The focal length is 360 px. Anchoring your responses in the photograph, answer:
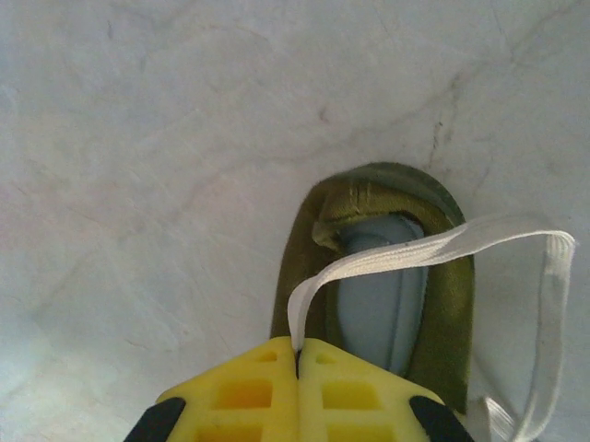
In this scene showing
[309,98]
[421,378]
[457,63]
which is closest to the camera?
[421,378]

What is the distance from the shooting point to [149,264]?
0.26 meters

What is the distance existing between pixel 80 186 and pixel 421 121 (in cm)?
26.1

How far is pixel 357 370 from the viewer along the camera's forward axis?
2.88 inches

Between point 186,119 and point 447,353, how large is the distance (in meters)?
0.19

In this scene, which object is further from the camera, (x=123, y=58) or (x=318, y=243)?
(x=123, y=58)

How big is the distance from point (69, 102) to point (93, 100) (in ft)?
0.10

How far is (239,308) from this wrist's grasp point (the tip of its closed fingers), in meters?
0.14

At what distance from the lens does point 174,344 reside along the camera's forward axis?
0.26 meters

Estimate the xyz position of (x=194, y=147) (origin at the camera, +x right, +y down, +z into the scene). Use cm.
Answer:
(-6.1, -4.7, 22.9)

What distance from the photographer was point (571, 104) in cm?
13.8

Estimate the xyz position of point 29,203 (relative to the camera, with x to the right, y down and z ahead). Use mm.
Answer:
(-239, -17, 328)

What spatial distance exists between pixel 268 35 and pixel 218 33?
3.6 centimetres

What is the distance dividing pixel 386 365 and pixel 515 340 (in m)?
0.06

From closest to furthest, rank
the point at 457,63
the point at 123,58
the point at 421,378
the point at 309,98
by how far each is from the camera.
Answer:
1. the point at 421,378
2. the point at 457,63
3. the point at 309,98
4. the point at 123,58

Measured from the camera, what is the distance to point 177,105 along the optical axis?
23.2cm

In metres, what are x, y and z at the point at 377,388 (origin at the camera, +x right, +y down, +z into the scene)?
(0.016, 0.031, 0.068)

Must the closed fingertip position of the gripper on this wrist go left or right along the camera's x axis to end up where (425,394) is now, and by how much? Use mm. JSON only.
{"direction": "right", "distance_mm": 23}

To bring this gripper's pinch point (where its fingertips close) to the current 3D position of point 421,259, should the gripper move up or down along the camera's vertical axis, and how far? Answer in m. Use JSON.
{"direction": "up", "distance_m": 0.022}

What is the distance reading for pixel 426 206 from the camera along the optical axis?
119mm

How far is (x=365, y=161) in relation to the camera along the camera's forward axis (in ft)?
0.58

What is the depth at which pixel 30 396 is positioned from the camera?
364 mm

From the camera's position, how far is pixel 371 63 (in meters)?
0.17

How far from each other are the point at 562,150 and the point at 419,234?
0.07 m

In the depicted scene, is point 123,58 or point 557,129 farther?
point 123,58

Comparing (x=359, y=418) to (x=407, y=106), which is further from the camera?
(x=407, y=106)

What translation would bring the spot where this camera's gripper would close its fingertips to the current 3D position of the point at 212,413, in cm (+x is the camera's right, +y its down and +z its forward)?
(-1.5, -0.3, -3.3)
